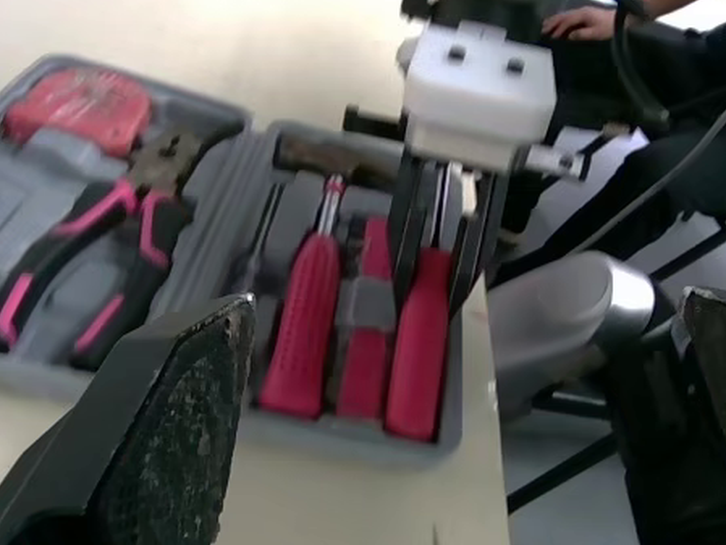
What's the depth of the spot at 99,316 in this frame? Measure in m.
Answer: 0.244
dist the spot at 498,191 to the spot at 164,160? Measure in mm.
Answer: 165
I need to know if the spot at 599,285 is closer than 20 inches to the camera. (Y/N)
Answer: Y
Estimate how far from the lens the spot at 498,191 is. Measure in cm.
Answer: 25.1
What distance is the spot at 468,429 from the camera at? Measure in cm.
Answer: 27.7
